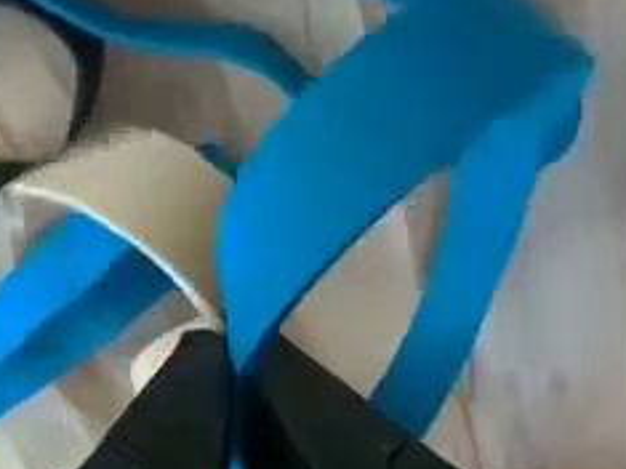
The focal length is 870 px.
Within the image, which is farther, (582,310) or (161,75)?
(582,310)

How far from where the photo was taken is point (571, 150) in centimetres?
20.2

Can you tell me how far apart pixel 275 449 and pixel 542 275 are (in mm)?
153

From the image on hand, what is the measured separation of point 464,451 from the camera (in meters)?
0.258

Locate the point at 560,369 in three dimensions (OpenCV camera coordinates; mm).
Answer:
(62, 35, 239)

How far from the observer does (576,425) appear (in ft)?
0.818

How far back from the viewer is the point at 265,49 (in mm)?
186

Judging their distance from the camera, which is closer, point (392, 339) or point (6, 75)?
point (6, 75)

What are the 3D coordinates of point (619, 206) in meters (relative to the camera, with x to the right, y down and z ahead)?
(0.068, -0.006, 0.210)

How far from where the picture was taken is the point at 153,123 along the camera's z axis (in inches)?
7.86

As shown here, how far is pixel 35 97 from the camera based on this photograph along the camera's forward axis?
0.195 m

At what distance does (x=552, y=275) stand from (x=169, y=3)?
0.369 feet

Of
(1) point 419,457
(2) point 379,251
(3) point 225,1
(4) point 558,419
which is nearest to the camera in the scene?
(1) point 419,457

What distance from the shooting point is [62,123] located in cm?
19.9

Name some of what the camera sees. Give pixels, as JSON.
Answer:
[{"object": "tan band", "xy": [126, 190]}, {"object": "blue band", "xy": [406, 177]}]

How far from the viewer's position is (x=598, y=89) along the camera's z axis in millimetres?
195

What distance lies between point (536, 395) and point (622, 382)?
0.021 metres

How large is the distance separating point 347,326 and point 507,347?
4.1cm
